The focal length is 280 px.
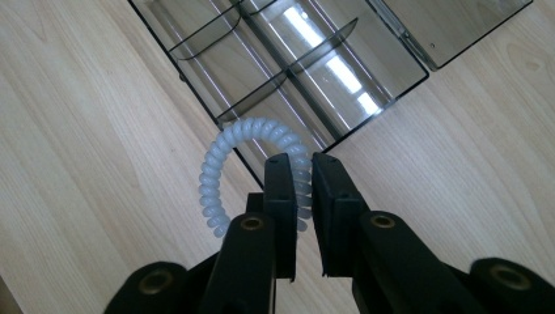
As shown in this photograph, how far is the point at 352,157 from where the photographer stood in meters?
0.21

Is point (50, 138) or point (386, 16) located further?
point (50, 138)

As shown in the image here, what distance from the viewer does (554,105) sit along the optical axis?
0.21m

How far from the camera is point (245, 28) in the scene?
0.22 metres

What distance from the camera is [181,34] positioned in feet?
0.73

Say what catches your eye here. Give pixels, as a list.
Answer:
- hair tie (224, 157)

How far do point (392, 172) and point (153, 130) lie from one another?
18.4cm

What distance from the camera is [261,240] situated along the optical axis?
64 mm

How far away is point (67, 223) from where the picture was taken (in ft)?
0.70

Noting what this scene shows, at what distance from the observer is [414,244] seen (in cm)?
6.2

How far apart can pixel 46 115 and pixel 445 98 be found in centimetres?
30.9

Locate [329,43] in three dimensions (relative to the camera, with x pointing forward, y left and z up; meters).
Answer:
(0.204, -0.038, 0.082)

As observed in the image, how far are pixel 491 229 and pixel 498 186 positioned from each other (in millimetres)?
32

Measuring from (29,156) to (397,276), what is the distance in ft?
0.89

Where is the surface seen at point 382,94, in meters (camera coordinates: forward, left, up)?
(0.217, -0.081, 0.048)

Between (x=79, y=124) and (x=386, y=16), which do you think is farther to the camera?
(x=79, y=124)

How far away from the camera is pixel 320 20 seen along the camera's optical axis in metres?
0.22
